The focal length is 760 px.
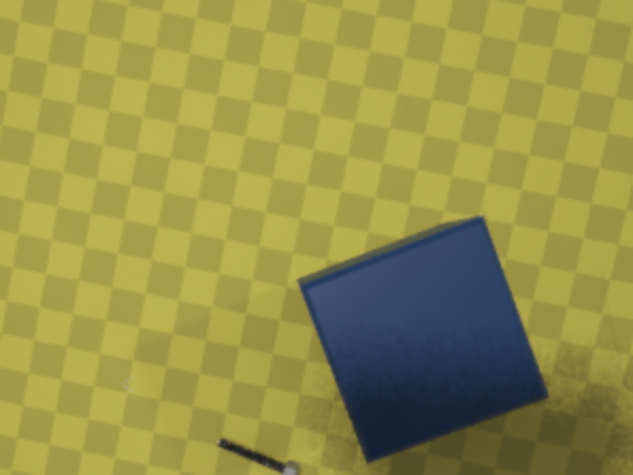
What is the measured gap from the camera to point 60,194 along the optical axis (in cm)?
19.2

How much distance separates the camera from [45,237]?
0.630 ft

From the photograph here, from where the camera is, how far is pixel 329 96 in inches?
7.70

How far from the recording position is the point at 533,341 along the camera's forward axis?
196 mm

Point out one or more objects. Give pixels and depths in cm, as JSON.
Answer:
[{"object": "bolt", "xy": [271, 463], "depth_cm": 19.0}, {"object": "block", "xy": [423, 337], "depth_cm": 15.5}]

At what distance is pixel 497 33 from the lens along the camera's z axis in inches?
7.78

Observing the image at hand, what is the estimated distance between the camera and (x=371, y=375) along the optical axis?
0.508 feet

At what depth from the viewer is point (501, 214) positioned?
197mm

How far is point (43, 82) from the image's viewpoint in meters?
0.193
